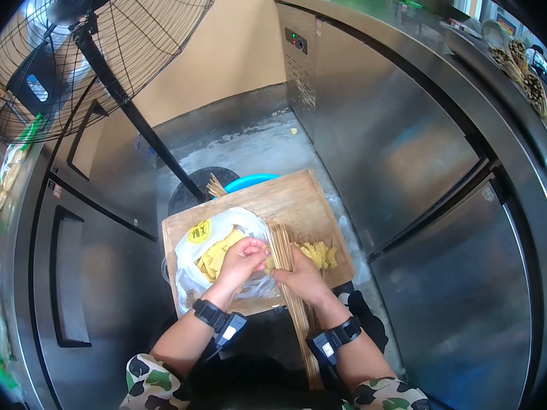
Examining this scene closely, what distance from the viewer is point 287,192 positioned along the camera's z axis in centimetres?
59.1

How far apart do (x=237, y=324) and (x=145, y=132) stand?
574mm

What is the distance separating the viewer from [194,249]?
18.46 inches

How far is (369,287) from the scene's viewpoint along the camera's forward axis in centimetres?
79.3

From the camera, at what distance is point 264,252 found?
15.79 inches

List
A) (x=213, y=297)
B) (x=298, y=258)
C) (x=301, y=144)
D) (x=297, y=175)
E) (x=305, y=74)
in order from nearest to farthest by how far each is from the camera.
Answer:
(x=213, y=297) < (x=298, y=258) < (x=297, y=175) < (x=305, y=74) < (x=301, y=144)

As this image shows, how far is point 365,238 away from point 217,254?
0.51 m

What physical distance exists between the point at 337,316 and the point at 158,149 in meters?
0.68

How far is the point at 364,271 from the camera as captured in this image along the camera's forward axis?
2.708 ft

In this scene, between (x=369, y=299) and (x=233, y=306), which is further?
(x=369, y=299)

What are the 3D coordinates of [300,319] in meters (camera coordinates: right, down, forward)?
(0.050, 0.208, 0.342)

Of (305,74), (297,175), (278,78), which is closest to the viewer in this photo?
(297,175)

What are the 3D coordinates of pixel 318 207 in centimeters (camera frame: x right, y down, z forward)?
(12.1, 0.6, 55.9)

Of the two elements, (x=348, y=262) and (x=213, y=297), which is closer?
(x=213, y=297)

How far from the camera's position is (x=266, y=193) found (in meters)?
0.59

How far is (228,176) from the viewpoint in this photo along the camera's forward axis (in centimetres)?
103.5

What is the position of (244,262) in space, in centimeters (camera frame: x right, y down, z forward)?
(-5.3, 10.5, 36.9)

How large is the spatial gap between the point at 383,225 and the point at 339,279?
20.5 centimetres

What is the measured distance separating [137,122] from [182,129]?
646mm

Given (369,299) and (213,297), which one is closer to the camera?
(213,297)

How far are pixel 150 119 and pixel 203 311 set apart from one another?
959 mm

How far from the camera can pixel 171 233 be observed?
57.7 cm

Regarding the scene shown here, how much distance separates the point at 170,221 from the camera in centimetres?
58.7
